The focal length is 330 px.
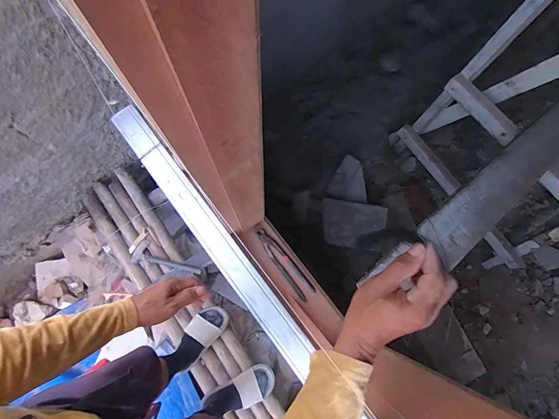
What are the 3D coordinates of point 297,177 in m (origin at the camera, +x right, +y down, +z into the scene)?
(0.082, -0.150, 1.540)

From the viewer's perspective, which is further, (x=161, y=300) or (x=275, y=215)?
(x=275, y=215)

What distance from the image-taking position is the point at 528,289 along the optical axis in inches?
56.95

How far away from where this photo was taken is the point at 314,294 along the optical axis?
34.47 inches

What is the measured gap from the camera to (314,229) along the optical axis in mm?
1466

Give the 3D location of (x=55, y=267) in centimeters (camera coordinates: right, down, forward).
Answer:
(-102.8, 26.9, 153.2)

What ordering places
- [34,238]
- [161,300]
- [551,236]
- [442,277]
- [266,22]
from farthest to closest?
[266,22] > [34,238] > [551,236] > [161,300] > [442,277]

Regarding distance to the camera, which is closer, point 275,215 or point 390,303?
point 390,303

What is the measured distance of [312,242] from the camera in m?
1.30

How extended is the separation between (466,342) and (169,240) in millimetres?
1321

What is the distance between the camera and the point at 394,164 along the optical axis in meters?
1.58

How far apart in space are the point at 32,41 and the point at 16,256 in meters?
1.01

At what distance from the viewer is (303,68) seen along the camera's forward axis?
161.8 cm

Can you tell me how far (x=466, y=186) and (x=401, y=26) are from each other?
1307 mm

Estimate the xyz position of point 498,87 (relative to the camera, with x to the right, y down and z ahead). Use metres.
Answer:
(0.663, -0.370, 1.010)

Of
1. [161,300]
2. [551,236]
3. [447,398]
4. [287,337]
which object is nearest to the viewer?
[447,398]

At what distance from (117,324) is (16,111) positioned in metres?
0.72

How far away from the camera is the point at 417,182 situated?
5.053 feet

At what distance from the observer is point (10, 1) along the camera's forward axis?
66.1 centimetres

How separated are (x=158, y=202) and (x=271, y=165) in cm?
51.5

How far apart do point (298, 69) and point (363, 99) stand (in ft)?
1.14

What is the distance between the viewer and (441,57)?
168.2 cm

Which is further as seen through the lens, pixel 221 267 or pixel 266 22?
pixel 266 22
